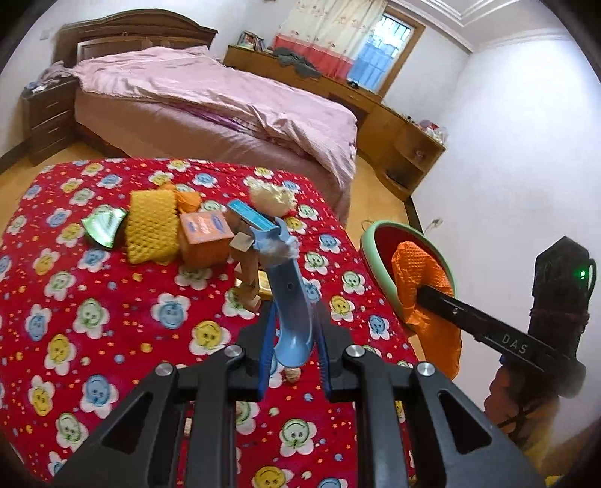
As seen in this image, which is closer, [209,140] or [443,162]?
[209,140]

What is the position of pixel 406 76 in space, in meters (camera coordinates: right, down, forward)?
(1.535, -2.442, 2.324)

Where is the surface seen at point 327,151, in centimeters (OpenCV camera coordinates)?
(10.6, -34.9, 77.7)

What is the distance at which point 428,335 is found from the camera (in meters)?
0.156

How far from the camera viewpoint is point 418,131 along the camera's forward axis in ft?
6.968

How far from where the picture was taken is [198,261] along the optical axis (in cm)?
21.9

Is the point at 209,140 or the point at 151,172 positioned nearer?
the point at 151,172

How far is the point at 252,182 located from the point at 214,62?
236.7 centimetres

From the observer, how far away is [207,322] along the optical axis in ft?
0.653

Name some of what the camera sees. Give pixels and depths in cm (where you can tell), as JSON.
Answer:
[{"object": "wooden clip", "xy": [245, 271]}, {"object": "red flowered tablecloth", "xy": [94, 301]}, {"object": "orange foam net", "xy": [417, 278]}, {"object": "yellow foam net", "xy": [150, 225]}, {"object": "blue-topped box", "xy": [249, 215], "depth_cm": 25.1}, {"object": "green wrapper", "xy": [103, 227], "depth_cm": 19.7}]

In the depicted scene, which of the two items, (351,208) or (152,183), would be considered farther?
(351,208)

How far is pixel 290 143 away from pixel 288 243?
2.588 ft

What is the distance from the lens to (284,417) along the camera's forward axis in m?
0.164

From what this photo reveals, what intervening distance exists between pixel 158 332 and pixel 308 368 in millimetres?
148

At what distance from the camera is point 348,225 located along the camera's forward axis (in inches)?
61.10

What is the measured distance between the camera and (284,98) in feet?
4.246

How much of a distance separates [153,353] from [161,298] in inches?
2.24

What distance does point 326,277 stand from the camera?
0.302 m
